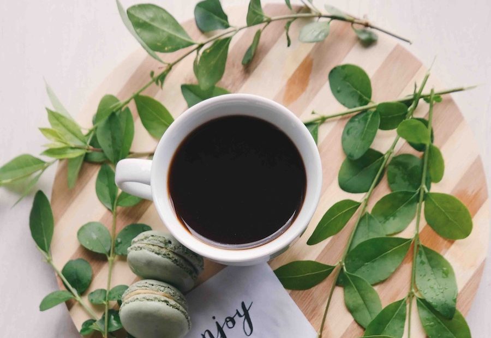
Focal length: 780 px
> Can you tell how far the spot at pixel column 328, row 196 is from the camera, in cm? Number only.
47.1
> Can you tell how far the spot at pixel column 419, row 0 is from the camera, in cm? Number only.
51.3
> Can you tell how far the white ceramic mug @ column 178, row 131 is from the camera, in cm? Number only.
42.8
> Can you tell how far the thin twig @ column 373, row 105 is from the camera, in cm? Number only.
46.8
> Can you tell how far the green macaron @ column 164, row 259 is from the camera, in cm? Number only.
44.4
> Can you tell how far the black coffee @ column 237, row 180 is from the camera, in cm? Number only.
44.0
